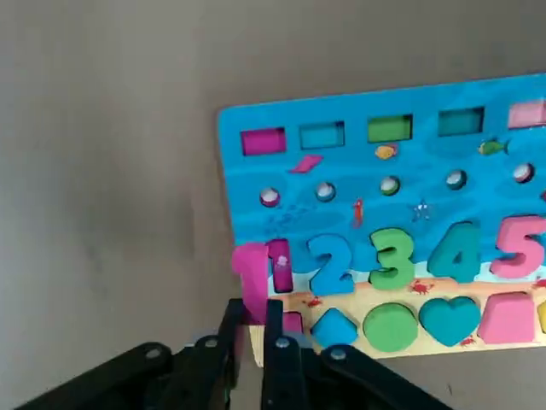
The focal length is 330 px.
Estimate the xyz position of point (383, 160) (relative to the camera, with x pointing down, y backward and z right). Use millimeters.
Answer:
(-28, -186, 61)

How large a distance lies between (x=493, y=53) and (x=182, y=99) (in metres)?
0.170

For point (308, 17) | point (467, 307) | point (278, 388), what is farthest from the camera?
point (467, 307)

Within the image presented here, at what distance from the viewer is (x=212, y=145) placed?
192 millimetres

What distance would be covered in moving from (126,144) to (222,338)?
13.2 centimetres

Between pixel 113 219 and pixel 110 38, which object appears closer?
pixel 110 38

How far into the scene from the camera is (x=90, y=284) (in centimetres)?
22.1

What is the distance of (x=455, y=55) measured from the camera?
0.176 metres

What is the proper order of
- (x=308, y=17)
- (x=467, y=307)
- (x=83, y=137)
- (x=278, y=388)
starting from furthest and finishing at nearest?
(x=467, y=307)
(x=83, y=137)
(x=308, y=17)
(x=278, y=388)

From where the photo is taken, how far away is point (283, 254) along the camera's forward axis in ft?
0.671

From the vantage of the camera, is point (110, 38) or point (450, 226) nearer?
point (110, 38)

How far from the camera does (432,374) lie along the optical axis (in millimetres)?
240

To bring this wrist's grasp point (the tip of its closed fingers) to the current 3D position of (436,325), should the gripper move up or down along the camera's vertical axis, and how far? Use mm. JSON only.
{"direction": "down", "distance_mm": 26}

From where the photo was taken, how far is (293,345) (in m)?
0.106

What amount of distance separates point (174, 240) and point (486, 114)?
19.6cm

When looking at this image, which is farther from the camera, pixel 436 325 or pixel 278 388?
pixel 436 325

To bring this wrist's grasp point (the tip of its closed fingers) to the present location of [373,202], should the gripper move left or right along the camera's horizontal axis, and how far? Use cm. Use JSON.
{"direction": "right", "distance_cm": 6.6}

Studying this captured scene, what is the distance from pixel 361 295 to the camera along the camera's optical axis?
8.44 inches

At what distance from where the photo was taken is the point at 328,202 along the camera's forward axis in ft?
0.636

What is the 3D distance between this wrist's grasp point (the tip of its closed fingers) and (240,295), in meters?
0.068

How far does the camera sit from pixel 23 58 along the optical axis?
0.179 meters

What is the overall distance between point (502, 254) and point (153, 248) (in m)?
0.220

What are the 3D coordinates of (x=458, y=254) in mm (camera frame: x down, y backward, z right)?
(28, -202, 113)

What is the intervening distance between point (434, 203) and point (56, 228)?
0.234 meters

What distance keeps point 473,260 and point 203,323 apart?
0.589ft

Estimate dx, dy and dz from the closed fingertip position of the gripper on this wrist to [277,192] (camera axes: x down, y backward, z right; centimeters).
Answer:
(-6.1, -3.7, 1.0)

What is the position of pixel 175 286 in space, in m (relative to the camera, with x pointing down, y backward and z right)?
(0.051, -0.221, -0.066)
